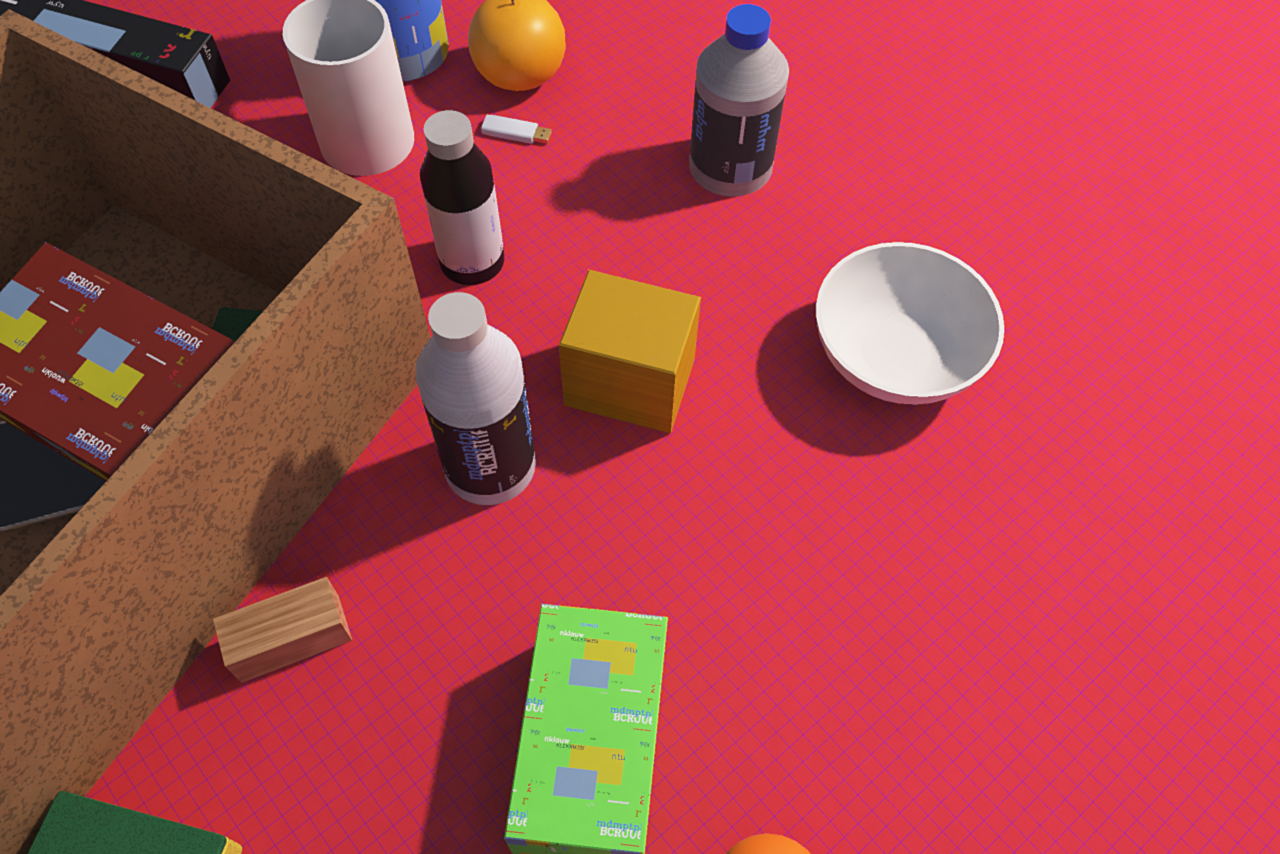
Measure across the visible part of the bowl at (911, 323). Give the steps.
Actual span: about 12.4 cm
Endpoints: (817, 323), (1002, 323)
Apparent span = 1002 - 817 = 185 px
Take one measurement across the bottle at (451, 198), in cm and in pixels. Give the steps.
Actual span: about 4.6 cm
Endpoints: (425, 203), (494, 192)
Apparent span = sqrt((494 - 425)^2 + (203 - 192)^2) = 70 px
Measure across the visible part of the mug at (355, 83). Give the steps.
Actual span: about 7.0 cm
Endpoints: (303, 95), (400, 74)
Apparent span = sqrt((400 - 303)^2 + (95 - 74)^2) = 99 px
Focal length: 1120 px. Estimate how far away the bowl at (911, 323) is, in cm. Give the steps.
Distance = focal length * actual span / apparent span = 1120 * 12.4 / 185 = 75.1 cm
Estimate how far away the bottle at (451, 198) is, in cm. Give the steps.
Distance = focal length * actual span / apparent span = 1120 * 4.6 / 70 = 73.6 cm
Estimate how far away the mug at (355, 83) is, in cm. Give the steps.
Distance = focal length * actual span / apparent span = 1120 * 7.0 / 99 = 79.2 cm
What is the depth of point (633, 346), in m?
0.700
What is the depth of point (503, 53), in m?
0.859
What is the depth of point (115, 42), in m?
0.865
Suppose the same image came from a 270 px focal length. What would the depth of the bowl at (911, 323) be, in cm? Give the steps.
Distance = focal length * actual span / apparent span = 270 * 12.4 / 185 = 18.1 cm
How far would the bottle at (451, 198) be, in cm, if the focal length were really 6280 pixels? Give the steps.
Distance = focal length * actual span / apparent span = 6280 * 4.6 / 70 = 412.7 cm
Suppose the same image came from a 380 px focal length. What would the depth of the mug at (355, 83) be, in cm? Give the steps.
Distance = focal length * actual span / apparent span = 380 * 7.0 / 99 = 26.9 cm
